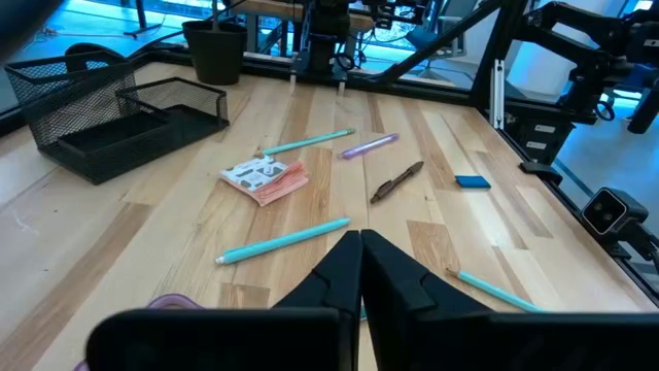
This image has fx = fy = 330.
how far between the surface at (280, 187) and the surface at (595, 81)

73.3 cm

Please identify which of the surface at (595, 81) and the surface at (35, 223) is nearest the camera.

The surface at (35, 223)

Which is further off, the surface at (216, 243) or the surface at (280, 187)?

The surface at (280, 187)

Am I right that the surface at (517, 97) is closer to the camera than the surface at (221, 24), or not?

No

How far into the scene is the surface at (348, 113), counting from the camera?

61.6 cm

